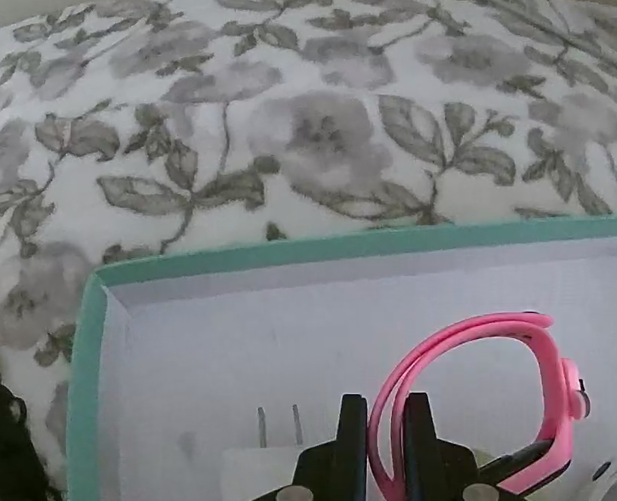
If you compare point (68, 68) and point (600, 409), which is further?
point (68, 68)

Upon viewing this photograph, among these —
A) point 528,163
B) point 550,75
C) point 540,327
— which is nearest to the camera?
point 540,327

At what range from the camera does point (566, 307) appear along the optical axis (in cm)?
17.9

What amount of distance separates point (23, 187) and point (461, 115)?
25.3 centimetres

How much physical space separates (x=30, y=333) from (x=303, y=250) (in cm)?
13.8

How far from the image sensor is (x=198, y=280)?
0.182 m

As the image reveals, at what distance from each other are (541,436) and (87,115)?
290mm

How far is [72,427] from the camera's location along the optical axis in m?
0.139

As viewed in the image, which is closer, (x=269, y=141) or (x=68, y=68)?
(x=269, y=141)

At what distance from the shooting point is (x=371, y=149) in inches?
9.07

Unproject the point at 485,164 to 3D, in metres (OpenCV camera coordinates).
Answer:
(0.090, -0.046, 0.226)

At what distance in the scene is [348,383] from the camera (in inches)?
6.68

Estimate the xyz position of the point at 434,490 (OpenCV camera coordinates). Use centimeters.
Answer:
(2.3, 4.6, 7.8)

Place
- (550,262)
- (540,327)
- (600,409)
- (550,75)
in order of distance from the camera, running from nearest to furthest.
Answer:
(540,327), (600,409), (550,262), (550,75)

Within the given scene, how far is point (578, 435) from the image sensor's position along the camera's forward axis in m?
0.150

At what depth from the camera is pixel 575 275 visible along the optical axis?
0.186 metres

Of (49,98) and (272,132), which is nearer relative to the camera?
(272,132)

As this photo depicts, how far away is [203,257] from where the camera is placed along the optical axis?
0.173 meters

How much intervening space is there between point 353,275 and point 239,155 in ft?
0.298

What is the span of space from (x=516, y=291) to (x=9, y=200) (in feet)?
0.905

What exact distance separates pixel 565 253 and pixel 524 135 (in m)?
0.080

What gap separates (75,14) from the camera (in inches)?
13.59

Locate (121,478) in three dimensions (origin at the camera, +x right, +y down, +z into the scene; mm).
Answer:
(-76, 86, 155)
